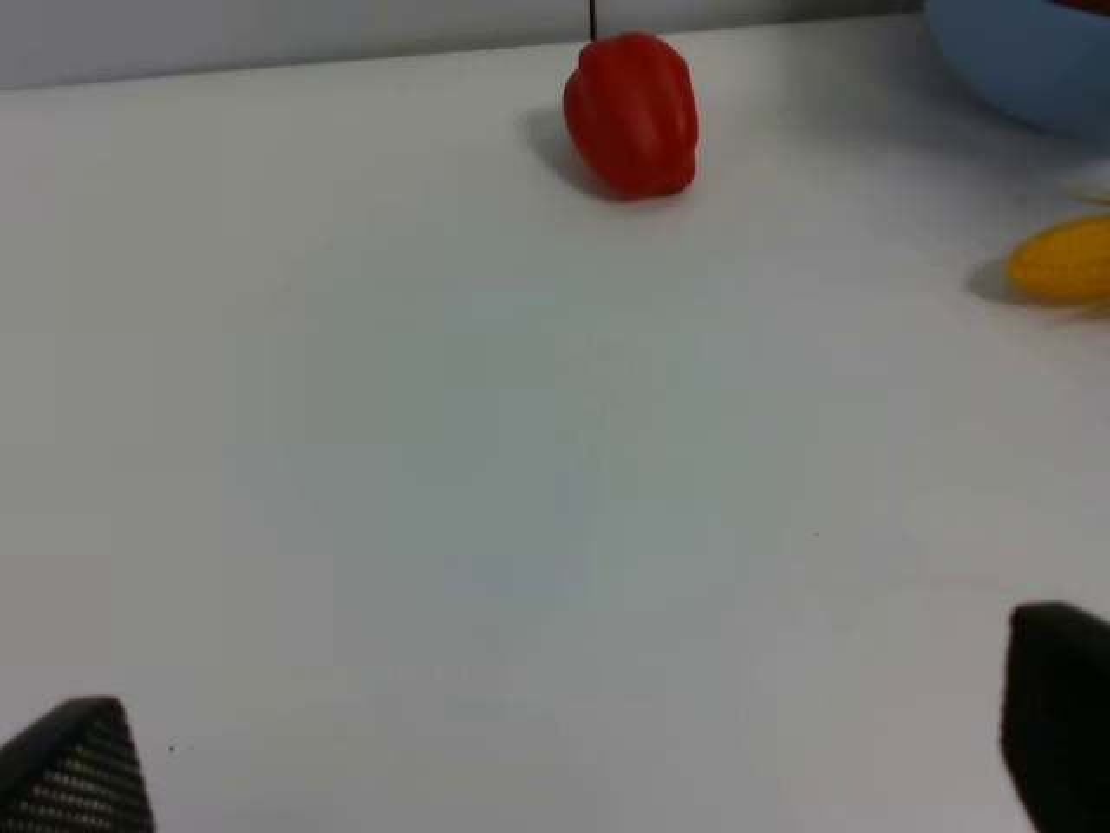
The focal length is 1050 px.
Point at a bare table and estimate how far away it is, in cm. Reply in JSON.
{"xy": [432, 434], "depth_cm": 46.0}
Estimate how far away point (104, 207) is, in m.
0.59
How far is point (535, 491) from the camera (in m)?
0.44
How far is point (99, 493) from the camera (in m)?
0.45
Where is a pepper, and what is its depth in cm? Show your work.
Location: (630, 115)
Edges: (617, 36), (644, 199)
Size in pixels = √((644 - 617)² + (199 - 36)²) = 165 px
Actual size ≈ 8.5 cm
Distance = focal length × actual size / size in pixels = 1050 × 8.5 / 165 = 54.1 cm
